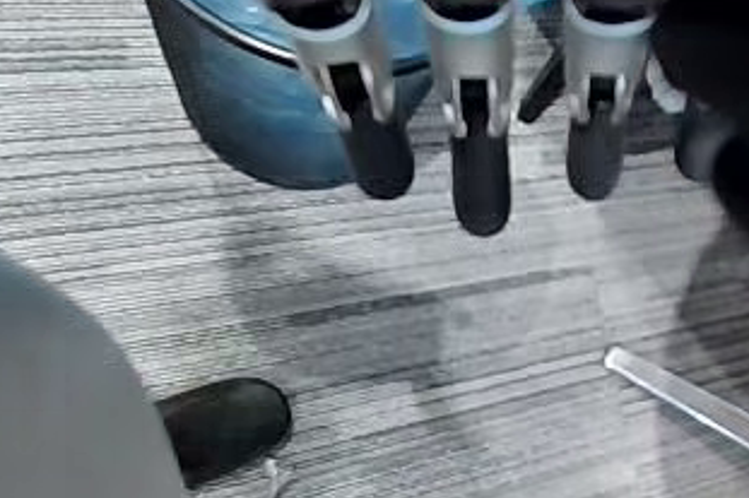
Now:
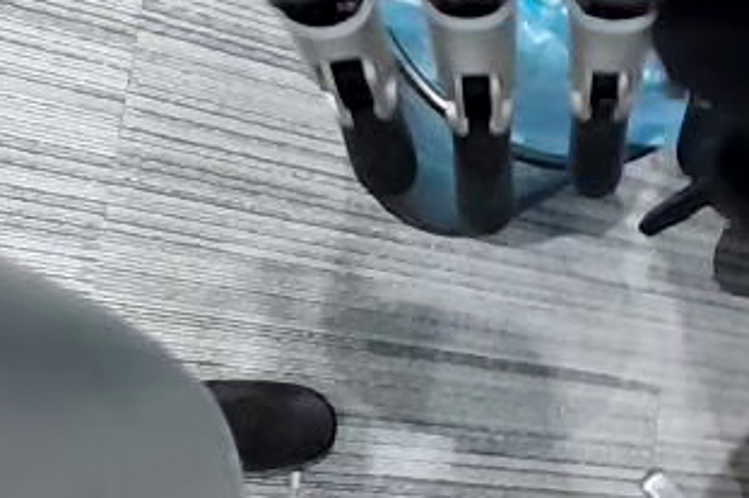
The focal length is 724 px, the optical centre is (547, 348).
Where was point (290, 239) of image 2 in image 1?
[172, 241]
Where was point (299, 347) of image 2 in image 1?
[223, 344]
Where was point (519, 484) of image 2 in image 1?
[487, 402]
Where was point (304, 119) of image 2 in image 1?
[138, 114]
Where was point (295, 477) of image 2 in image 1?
[269, 466]
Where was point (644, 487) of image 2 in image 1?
[606, 364]
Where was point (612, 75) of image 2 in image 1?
on the gripper
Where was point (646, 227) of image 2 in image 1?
[525, 115]
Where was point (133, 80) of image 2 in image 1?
out of view
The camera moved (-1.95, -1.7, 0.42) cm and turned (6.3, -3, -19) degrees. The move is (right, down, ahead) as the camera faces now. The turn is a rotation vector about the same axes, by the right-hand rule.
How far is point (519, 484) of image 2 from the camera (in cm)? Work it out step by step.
In image 1: (487, 402)
Lens distortion: small
With the camera's turn undone = (487, 402) rotated by (-6.3, 3, 19) degrees = (496, 465)
Disparity in x = 496 - 519 = -23 px
Pixels from centre = 496 - 547 = -51 px
Depth = (focal length · move right - pixels from centre · move ahead) / disparity = (724 · (-1.95) - (-51) · 0.42) / (-23) = (-1411.8 - (-21.42)) / (-23) = -1390.38 / (-23) = 60.5 cm
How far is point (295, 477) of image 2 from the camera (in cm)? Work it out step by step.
In image 1: (269, 466)
Lens distortion: small
With the camera's turn undone = (269, 466) rotated by (-6.3, 3, 19) degrees = (271, 453)
Disparity in x = 271 - 295 = -24 px
Pixels from centre = 271 - 547 = -276 px
Depth = (focal length · move right - pixels from centre · move ahead) / disparity = (724 · (-1.95) - (-276) · 0.42) / (-24) = (-1411.8 - (-115.92)) / (-24) = -1295.88 / (-24) = 54.0 cm
